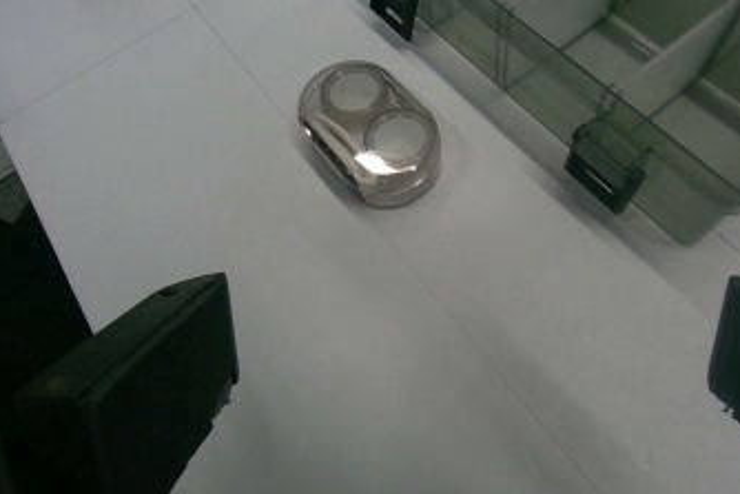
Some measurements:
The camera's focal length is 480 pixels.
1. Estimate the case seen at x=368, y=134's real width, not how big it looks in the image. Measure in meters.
0.042 meters.
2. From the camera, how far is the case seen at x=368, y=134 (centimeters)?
17.9 centimeters.
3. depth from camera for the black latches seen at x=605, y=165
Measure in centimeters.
15.7 centimeters.
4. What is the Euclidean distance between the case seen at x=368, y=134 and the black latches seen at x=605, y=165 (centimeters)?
8.4 centimeters.
